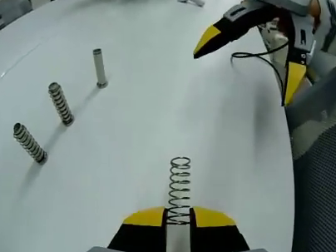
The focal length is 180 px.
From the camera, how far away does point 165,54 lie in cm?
31.2

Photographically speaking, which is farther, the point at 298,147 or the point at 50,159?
the point at 298,147

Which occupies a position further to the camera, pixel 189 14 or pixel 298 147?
pixel 189 14

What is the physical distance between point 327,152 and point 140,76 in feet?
1.004

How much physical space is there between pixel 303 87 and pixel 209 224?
1148mm

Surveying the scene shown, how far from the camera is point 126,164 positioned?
17.4 cm

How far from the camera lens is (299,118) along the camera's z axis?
0.237 metres

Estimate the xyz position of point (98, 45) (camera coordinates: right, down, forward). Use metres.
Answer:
(-0.149, -0.168, 0.321)

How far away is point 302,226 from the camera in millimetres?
149

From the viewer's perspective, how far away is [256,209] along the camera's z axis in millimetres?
152

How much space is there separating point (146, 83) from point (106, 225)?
0.641 feet

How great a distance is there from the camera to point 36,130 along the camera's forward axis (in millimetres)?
185

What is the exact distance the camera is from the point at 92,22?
1.372ft

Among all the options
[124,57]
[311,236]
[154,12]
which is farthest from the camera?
[154,12]

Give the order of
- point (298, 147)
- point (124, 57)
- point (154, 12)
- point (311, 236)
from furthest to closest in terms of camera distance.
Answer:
point (154, 12) > point (124, 57) > point (298, 147) > point (311, 236)

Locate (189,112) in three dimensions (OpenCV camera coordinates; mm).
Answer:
(27, -17, 225)

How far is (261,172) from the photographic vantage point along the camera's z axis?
179mm

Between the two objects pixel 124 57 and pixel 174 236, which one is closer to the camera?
pixel 174 236

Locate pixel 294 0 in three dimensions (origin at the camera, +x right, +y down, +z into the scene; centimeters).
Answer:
(14.4, -14.9, 12.3)

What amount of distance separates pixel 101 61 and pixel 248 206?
0.248m

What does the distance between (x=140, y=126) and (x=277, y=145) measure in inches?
7.21

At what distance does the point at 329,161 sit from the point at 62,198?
1.075 ft

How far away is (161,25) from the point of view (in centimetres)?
41.3
